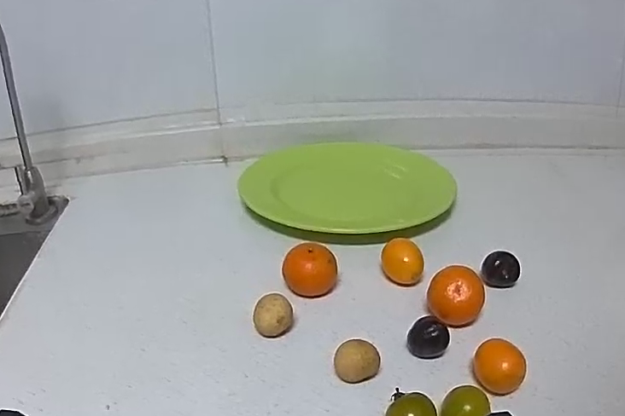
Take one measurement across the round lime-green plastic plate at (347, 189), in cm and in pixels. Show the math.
Physical size: about 21.5 cm
Edges: (237, 191), (457, 191)
Size in the image = 457 - 237 = 220 px
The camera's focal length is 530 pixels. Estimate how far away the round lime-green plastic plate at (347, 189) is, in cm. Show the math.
Depth = focal length * physical size / size in the image = 530 * 21.5 / 220 = 51.8 cm
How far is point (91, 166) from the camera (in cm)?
63.0
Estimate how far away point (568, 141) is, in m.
0.628
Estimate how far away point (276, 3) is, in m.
0.549
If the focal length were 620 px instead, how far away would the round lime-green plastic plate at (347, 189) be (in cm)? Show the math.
Depth = focal length * physical size / size in the image = 620 * 21.5 / 220 = 60.6 cm
